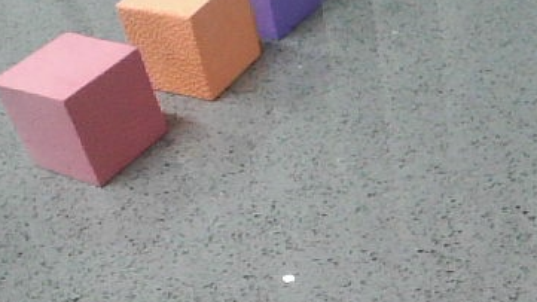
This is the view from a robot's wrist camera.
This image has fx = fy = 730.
- how wide the pinkish-red cube located at [78, 98] is? A rough figure will do.
- 8 cm
- Give me the range from the camera to the orange cube located at [188, 20]. A rough figure will do.
- 44 cm
